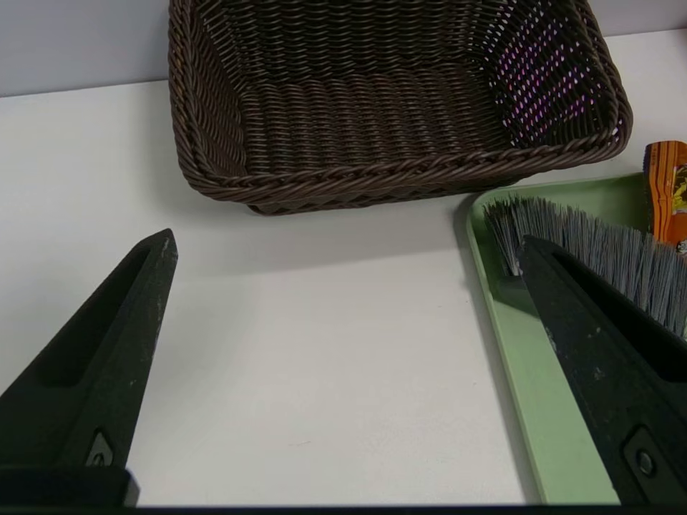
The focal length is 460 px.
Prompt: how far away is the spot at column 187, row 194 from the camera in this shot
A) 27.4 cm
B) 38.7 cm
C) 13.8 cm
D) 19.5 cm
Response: B) 38.7 cm

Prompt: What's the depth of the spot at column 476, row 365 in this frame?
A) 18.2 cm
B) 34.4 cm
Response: B) 34.4 cm

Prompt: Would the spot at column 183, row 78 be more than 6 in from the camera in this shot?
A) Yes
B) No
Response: A) Yes

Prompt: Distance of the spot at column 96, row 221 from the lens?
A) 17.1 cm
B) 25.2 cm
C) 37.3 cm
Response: C) 37.3 cm

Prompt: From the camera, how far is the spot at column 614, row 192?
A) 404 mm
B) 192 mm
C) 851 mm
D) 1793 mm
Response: A) 404 mm

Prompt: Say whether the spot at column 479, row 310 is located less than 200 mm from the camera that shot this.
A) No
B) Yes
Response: A) No

